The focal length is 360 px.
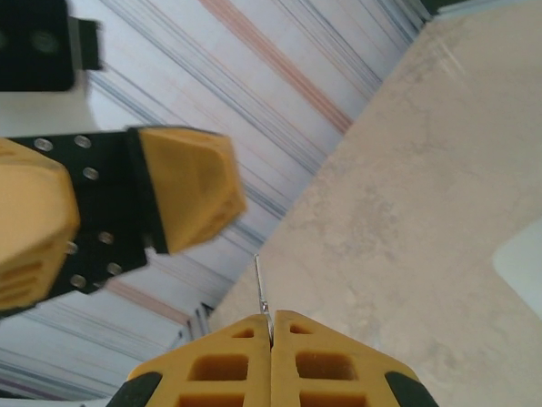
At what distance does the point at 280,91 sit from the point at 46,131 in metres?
0.565

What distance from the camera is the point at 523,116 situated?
0.397 meters

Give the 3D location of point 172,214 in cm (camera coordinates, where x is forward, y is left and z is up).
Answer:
(15.7, 4.3, -0.5)

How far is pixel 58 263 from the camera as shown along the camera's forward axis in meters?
0.101

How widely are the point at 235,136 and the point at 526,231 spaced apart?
0.518 meters

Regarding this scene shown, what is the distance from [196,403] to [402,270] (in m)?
0.388

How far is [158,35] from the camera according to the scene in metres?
0.586

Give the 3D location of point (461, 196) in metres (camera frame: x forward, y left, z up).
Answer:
(0.402, -0.216, 0.008)

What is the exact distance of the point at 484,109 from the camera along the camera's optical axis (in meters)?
0.445

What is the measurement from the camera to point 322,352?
7.2 cm

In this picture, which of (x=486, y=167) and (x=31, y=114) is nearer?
(x=31, y=114)

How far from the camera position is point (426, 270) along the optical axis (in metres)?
0.386

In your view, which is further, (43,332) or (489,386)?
(43,332)

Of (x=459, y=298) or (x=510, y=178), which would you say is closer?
(x=459, y=298)

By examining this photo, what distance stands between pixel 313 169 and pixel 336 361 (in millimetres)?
688

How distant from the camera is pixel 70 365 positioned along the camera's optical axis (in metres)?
0.703

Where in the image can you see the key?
[261,289]

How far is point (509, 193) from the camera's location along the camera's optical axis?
361 millimetres
